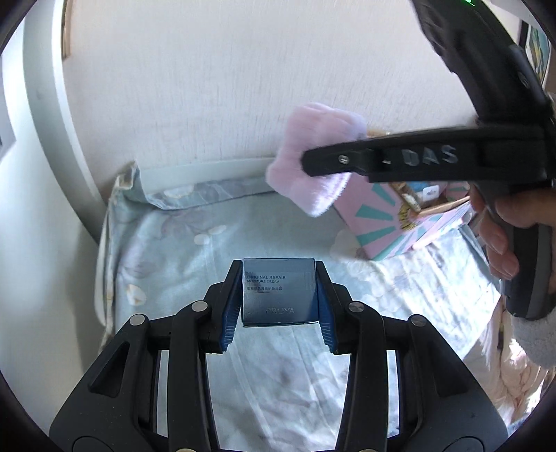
Operator: Tell me the distance from the viewpoint to the spot at pixel (211, 235). (in m)
Robot: 0.268
Operator: Can you estimate how far the spot at pixel (422, 273) is from the spot at pixel (240, 121) (m)?
Robot: 0.347
Operator: Tell me how much more distant the spot at pixel (422, 273) is than the spot at pixel (111, 325). (in m)
Robot: 0.123
Operator: Could you estimate how far the spot at pixel (182, 209) is from the camera (m)?
Robot: 0.290
Operator: Is the spot at pixel (276, 282) further away from the camera than the spot at pixel (201, 87)? (Y/N)
Robot: N
Operator: distance camera the spot at pixel (240, 121)
(in m)
Robot: 0.243
